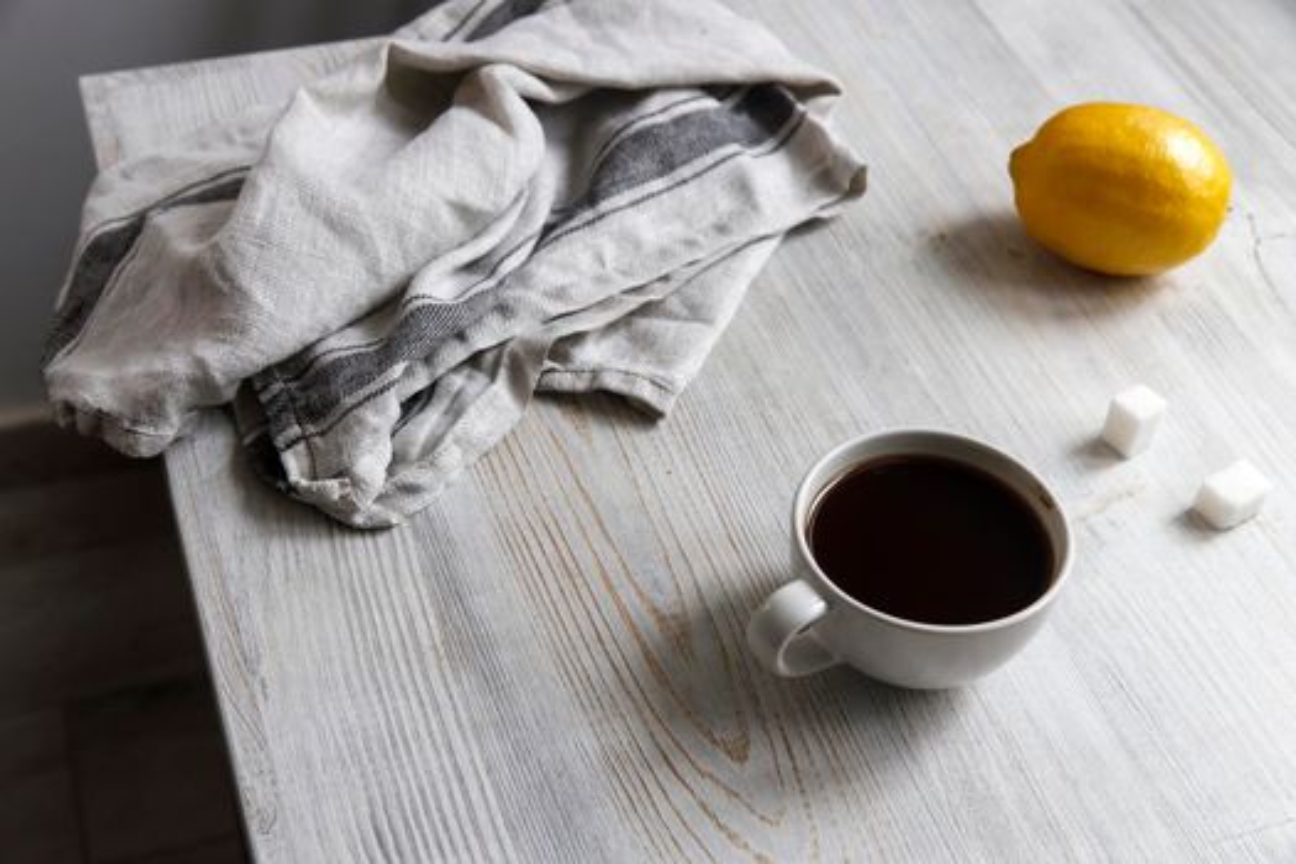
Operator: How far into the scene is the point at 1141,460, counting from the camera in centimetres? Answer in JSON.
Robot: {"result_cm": 90.1}
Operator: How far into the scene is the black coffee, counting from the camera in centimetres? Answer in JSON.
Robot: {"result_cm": 82.0}
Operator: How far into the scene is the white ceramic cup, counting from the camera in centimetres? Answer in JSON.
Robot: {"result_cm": 79.0}
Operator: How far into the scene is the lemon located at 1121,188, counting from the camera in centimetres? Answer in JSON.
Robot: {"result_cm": 93.6}
